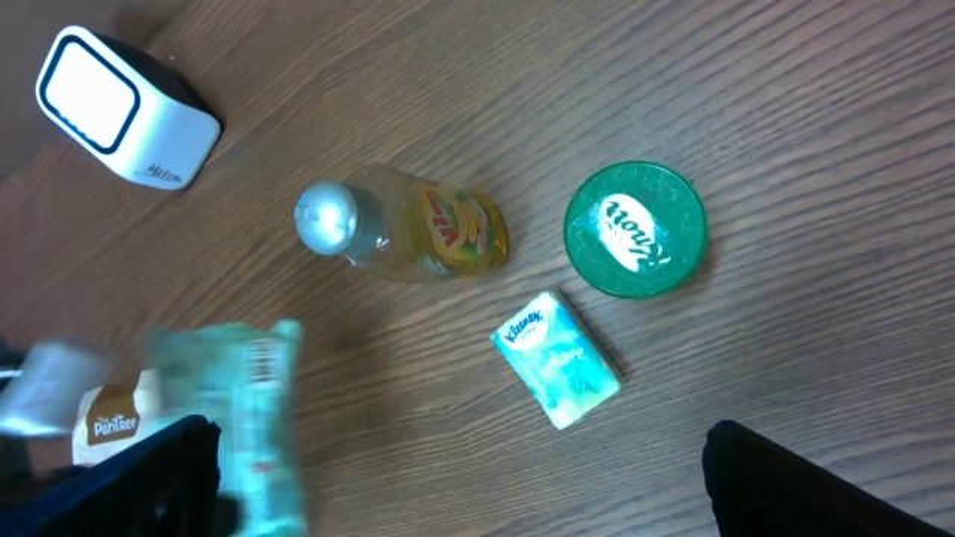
If the camera had to face away from the lid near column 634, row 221, which way would it rotate, right or left? Left
To help a person at the camera spot the lid, should I tell them it's left or right of the bottle near column 415, row 230? Right
An arrow drawn on the photo from the bottle near column 415, row 230 to the packet near column 561, row 366 points which way horizontally, right or left? Right
If you had to point to where the shiny silver cap near column 326, row 209 isn't, would you point left or right of centre? Right
If the shiny silver cap near column 326, row 209 and the packet near column 561, row 366 were lined up directly in front of the lens without changing how far each is from it, which would stay fully visible, the packet near column 561, row 366 or the shiny silver cap near column 326, row 209? The shiny silver cap
